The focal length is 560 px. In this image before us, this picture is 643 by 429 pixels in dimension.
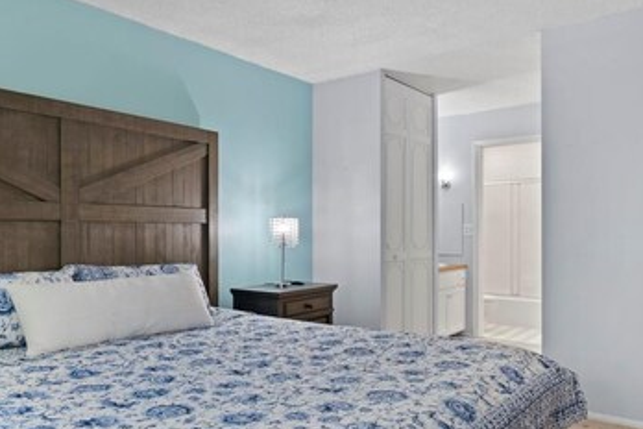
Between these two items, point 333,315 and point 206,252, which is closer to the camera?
point 206,252

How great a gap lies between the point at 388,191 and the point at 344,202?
0.38 m

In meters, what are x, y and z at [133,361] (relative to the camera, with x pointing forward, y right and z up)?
(2.16, -0.74, -0.57)

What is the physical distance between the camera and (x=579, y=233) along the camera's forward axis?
146 inches

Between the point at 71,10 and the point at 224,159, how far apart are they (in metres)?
1.42

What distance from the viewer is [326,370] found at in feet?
6.65

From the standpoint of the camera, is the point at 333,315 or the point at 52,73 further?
the point at 333,315

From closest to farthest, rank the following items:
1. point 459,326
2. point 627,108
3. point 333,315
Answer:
point 627,108 < point 333,315 < point 459,326

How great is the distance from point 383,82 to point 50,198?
9.24 feet

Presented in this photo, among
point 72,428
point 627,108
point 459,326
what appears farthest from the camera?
point 459,326

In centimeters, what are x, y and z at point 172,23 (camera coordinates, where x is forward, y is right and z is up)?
(351, -95, 121)

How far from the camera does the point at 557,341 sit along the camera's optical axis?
3.77m

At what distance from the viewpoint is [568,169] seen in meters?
3.76

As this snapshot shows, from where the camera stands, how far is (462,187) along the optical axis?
6.47 m

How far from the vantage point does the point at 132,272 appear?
3.00 metres

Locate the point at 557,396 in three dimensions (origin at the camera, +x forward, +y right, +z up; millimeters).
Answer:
(2285, 930, -722)

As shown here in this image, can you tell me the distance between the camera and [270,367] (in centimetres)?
210

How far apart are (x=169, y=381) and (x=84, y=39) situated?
223 centimetres

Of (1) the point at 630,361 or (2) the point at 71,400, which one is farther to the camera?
(1) the point at 630,361

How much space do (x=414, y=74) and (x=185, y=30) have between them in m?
2.02

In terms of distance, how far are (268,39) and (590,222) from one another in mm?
2427

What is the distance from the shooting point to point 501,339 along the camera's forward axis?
6.32 m

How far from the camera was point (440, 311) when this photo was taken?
5.84 metres
